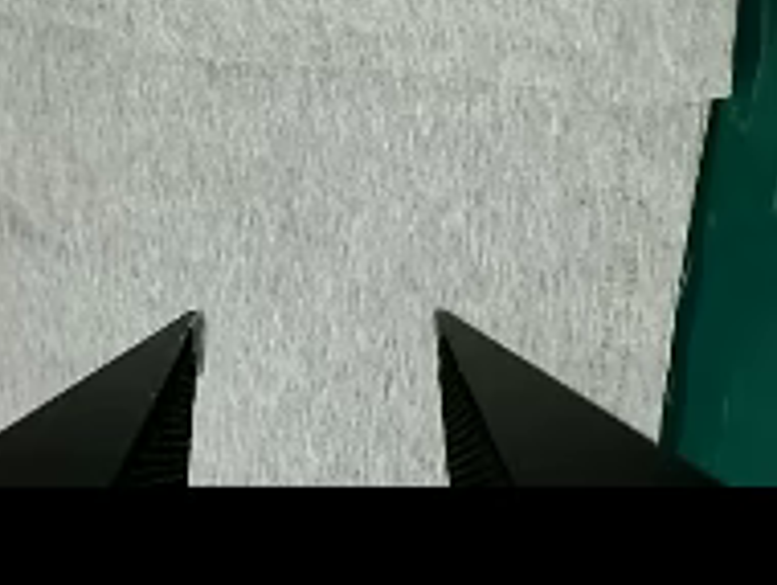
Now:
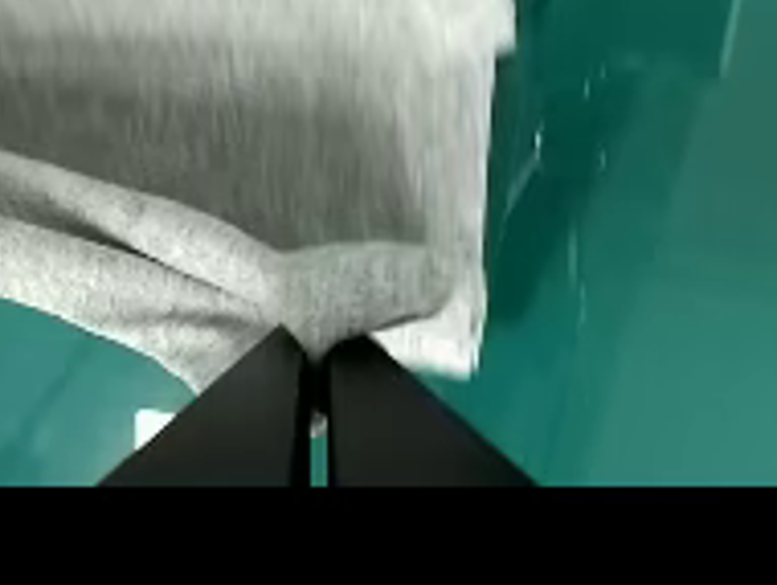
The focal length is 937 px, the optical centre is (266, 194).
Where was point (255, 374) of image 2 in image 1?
on the gripper
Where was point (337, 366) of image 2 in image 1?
on the gripper
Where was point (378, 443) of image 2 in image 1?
on the gripper
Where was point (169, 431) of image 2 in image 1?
on the gripper
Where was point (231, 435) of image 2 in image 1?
on the gripper
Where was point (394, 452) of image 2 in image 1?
on the gripper
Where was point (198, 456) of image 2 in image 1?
on the gripper
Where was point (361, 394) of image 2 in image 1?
on the gripper
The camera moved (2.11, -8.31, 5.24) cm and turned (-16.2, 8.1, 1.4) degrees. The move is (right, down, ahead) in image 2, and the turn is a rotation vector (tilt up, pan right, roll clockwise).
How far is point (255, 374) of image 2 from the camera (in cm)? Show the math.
Match in image 1: it moves with the camera, so can't triangulate
Depth by eye ≈ 13.7 cm
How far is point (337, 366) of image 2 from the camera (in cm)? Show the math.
Match in image 1: it moves with the camera, so can't triangulate
Depth by eye ≈ 14.0 cm
